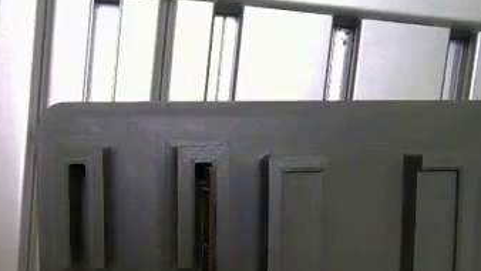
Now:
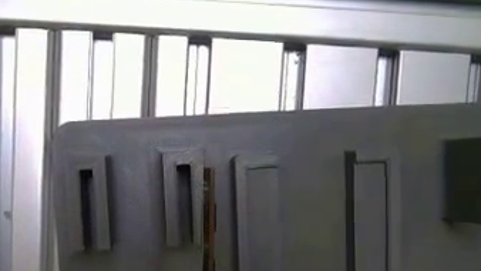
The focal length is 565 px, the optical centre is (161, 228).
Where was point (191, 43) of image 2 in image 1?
[217, 11]
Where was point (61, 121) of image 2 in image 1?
[51, 102]
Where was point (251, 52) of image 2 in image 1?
[291, 25]
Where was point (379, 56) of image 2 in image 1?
[450, 38]
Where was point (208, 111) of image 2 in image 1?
[235, 97]
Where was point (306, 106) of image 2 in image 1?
[357, 96]
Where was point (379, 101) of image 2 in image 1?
[447, 94]
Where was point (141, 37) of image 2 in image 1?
[155, 1]
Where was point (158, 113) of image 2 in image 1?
[172, 96]
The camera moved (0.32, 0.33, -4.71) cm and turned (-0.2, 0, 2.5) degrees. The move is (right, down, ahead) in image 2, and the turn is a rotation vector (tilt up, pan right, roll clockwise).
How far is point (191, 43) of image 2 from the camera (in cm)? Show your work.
In image 1: (217, 11)
Lens distortion: small
Without the rotation = (217, 11) rotated by (0.2, 0, -2.5) degrees = (208, 6)
Disparity in y = 6 - 43 = -37 px
Pixels from centre = 6 - 228 = -222 px
Depth = (focal length * move down - pixels from centre * move ahead) / disparity = (565 * 0.33 - (-222) * (-4.71)) / (-37) = (186.45 - 1045.62) / (-37) = -859.17 / (-37) = 23.2 cm
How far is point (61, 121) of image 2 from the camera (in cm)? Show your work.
In image 1: (51, 102)
Lens distortion: small
Without the rotation = (51, 102) rotated by (0.2, 0, -2.5) degrees = (45, 105)
Disparity in x = 45 - 61 = -16 px
Pixels from centre = 45 - 161 = -116 px
Depth = (focal length * move right - pixels from centre * move ahead) / disparity = (565 * 0.32 - (-116) * (-4.71)) / (-16) = (180.8 - 546.36) / (-16) = -365.56 / (-16) = 22.8 cm
